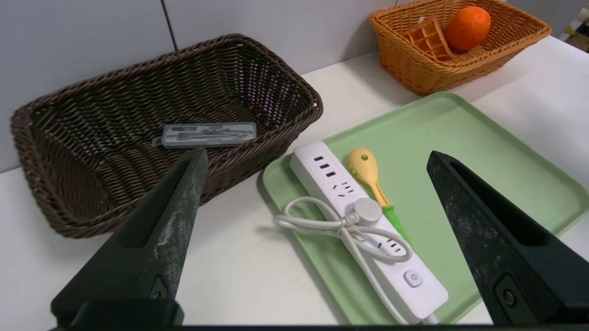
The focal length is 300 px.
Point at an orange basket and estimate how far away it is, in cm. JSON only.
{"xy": [426, 75], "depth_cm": 47.1}
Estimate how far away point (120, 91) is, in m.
0.364
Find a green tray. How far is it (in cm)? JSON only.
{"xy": [438, 123], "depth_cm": 47.7}
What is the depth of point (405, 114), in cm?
48.4
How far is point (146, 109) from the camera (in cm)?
39.7
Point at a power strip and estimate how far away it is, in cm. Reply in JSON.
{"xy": [416, 292], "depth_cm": 28.4}
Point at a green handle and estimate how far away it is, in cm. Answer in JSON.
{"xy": [389, 208], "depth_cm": 35.9}
